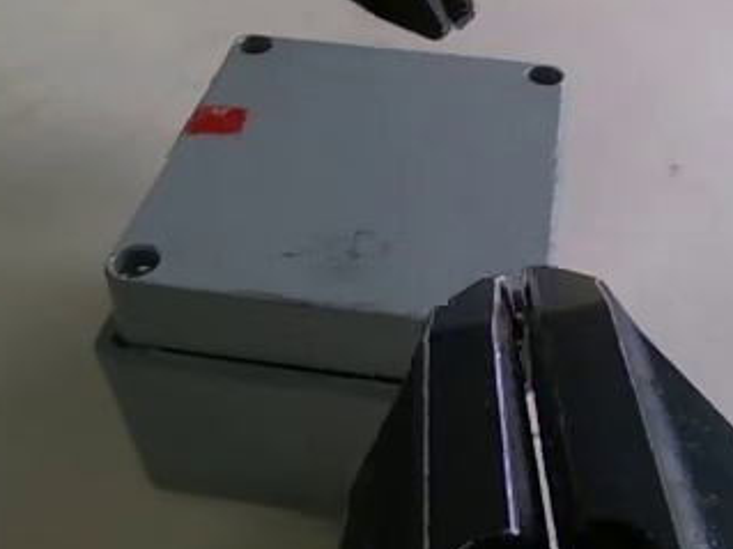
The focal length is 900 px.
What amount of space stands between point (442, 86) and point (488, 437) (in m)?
0.113

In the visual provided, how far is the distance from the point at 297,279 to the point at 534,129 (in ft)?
0.184

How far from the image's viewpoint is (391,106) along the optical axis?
0.171 metres

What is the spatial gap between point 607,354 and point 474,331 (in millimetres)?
14

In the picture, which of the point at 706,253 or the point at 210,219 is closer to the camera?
the point at 210,219

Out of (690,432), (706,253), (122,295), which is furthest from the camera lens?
(706,253)

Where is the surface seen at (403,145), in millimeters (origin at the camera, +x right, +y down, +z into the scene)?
(7, -23, 163)

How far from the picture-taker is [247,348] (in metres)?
0.144

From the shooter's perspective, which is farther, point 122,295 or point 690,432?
point 122,295

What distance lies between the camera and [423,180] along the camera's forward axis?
0.156 meters

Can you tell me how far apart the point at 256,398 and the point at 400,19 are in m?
0.091

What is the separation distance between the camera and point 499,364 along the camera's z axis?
80 mm

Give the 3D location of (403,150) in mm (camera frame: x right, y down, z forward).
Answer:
(7, -22, 162)

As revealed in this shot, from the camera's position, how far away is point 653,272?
7.94 inches

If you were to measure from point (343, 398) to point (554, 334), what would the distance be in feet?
0.226

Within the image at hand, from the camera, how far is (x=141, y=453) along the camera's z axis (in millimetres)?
168

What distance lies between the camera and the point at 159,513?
17.2 cm

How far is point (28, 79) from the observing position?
0.898 ft

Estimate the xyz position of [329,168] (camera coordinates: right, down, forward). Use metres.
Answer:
(-0.006, -0.018, 0.159)

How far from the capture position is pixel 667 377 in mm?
75

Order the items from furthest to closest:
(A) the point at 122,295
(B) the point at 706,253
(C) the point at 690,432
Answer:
(B) the point at 706,253 → (A) the point at 122,295 → (C) the point at 690,432

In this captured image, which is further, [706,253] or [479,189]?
[706,253]

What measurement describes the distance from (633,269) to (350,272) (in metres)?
0.088
